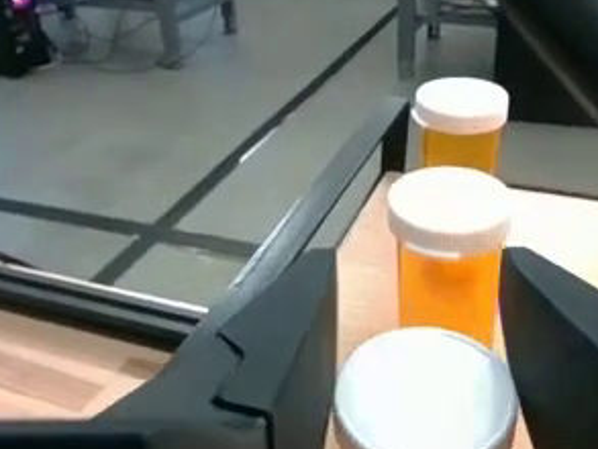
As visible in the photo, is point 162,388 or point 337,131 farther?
point 337,131

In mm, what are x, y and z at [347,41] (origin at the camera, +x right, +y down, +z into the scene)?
(257, -945, 3382)

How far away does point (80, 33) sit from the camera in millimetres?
3632

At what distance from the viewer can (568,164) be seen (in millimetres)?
2090

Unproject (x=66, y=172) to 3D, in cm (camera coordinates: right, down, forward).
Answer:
(-80.3, -18.7, 241.4)

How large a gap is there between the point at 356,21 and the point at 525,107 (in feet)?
5.303

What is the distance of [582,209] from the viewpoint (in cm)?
24.2

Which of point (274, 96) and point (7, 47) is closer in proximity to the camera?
point (274, 96)

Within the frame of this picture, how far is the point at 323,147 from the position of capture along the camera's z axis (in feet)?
7.948

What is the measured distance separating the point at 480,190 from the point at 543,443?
0.066m

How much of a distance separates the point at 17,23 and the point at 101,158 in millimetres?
1251

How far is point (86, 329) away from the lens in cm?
43.9

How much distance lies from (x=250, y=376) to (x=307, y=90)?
9.453ft

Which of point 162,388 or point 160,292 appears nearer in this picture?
point 162,388

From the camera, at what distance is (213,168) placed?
92.67 inches

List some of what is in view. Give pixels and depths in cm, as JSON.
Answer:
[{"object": "orange bottle", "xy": [425, 419], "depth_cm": 8.9}]

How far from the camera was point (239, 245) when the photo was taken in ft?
6.373

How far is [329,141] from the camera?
8.037 ft
